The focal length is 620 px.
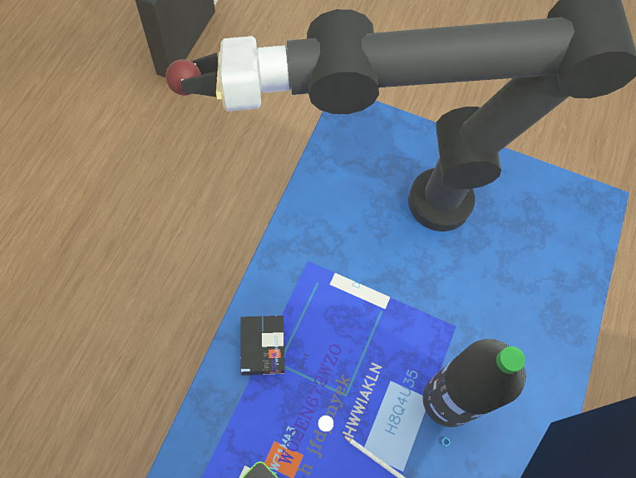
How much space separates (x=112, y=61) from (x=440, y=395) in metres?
1.715

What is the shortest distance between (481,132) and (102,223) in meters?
1.326

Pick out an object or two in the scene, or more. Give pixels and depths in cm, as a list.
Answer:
- coin [325,423]: 100.5 cm
- box [262,345]: 102.4 cm
- bottle [475,383]: 79.5 cm
- ball [179,74]: 78.9 cm

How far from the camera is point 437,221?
1125 millimetres

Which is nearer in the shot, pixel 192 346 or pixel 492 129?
pixel 492 129

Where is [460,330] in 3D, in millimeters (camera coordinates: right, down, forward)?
(247, 158, 1083)

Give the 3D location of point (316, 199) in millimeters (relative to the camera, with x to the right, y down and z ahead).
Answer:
(-3, -74, 1168)

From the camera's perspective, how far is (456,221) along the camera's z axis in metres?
1.127

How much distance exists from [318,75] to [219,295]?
3.763ft

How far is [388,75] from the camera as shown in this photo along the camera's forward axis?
0.790 meters

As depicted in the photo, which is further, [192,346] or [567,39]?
[192,346]

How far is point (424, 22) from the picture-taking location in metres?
2.270

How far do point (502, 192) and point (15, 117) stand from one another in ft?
5.257

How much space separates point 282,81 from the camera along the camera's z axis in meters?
0.798

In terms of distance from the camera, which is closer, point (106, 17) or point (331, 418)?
point (331, 418)

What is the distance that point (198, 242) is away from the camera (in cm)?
188.3

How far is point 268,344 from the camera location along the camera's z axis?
1.025 metres

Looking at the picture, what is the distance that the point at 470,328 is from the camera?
1085 mm
